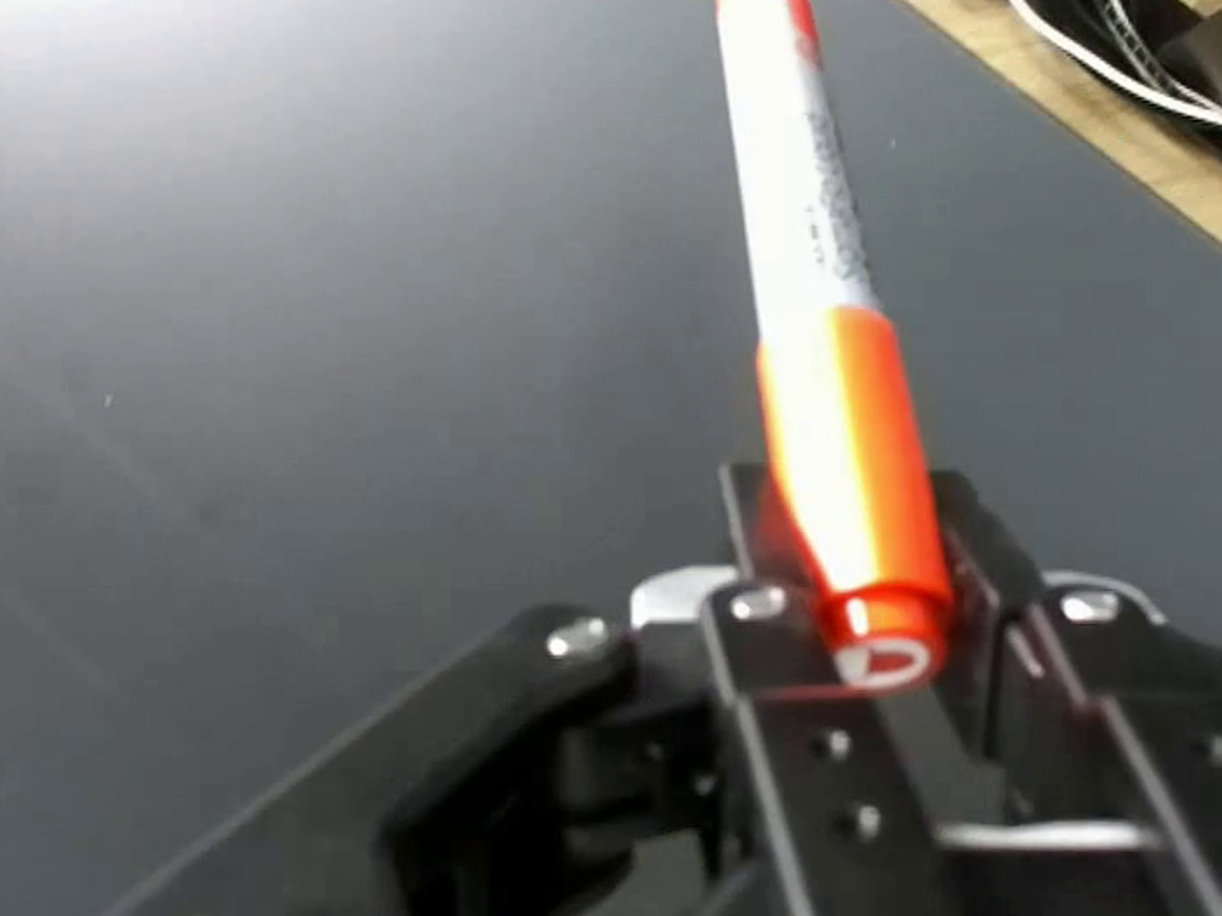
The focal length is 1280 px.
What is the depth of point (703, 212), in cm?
36.2
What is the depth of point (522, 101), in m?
0.365
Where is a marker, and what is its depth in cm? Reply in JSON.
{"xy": [845, 447], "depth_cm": 15.4}
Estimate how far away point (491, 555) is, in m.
0.378
